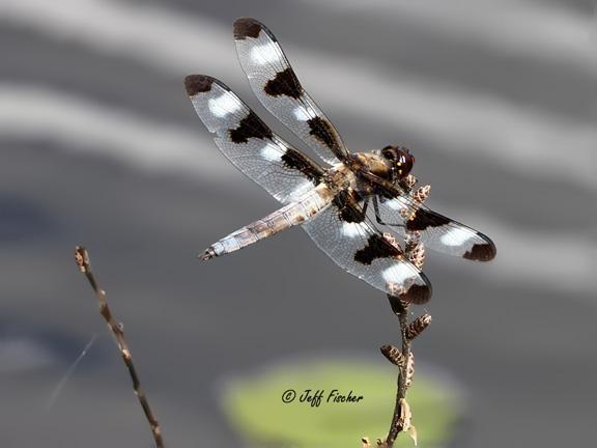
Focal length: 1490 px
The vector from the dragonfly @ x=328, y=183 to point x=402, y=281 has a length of 0.038 m.
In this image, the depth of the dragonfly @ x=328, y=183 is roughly 0.271 m.
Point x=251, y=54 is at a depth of 0.291 m.
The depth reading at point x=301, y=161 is 0.280 m.
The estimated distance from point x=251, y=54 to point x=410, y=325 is 0.086 m.
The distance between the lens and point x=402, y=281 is 0.239 m.
